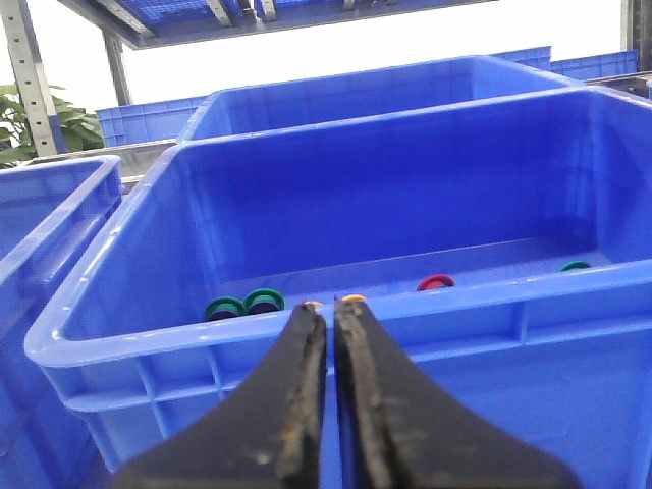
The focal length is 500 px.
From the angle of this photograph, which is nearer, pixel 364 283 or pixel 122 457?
pixel 122 457

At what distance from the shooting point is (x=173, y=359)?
8.29 inches

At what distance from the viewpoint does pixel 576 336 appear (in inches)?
8.68

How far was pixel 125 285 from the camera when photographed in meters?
0.305

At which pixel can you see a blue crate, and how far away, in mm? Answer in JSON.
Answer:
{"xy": [267, 328], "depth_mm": 207}

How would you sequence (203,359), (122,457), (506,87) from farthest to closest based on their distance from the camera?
1. (506,87)
2. (122,457)
3. (203,359)

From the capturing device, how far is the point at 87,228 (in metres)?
0.377

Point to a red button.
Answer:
(436, 282)

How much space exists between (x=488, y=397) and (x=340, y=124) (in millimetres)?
311

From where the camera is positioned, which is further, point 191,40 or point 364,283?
point 191,40

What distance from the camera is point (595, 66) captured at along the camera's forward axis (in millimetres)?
1864

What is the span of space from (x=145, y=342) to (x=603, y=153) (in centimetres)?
45.1

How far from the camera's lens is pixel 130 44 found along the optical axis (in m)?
1.918

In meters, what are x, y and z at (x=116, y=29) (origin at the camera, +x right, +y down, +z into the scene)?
(-0.730, -0.670, 1.751)

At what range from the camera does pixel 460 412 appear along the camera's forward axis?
7.2 centimetres

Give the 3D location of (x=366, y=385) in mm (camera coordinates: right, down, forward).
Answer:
(6, 26, 80)

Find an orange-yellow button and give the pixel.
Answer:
(354, 296)

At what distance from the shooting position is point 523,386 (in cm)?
23.9

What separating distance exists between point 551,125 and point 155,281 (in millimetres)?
401

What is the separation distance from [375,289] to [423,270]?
0.191 ft
